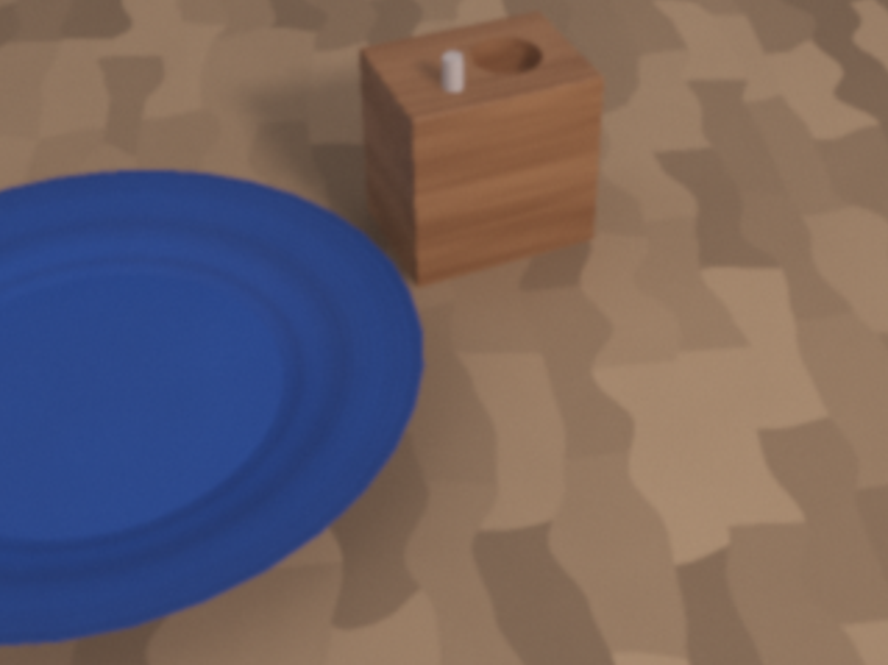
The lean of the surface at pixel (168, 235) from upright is 71 deg.
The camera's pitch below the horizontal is 42 deg.
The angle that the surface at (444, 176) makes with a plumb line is 0 deg.
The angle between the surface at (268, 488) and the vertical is 73 deg.
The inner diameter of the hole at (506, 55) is 2 cm.
